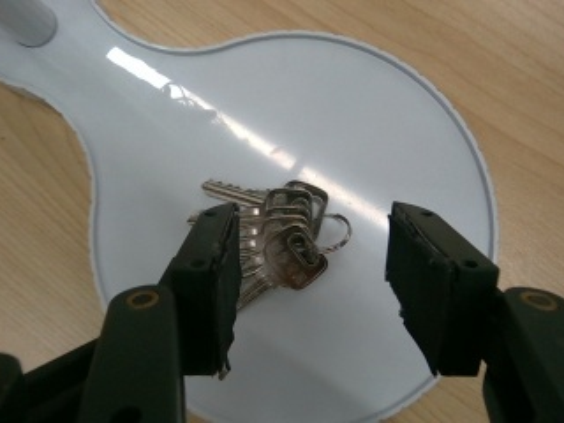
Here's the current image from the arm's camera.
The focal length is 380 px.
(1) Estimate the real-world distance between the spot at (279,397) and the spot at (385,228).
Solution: 0.082 m.
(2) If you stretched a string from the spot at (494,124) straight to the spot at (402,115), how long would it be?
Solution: 0.045 m.
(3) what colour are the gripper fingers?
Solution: Black
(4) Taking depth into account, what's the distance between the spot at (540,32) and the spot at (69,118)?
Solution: 0.215 m.
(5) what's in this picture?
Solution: A bunch of metal keys on a ring lies on a pale, paddle-shaped surface on a wooden table, with black gripper fingers on either side.
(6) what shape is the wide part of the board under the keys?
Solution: Roughly round
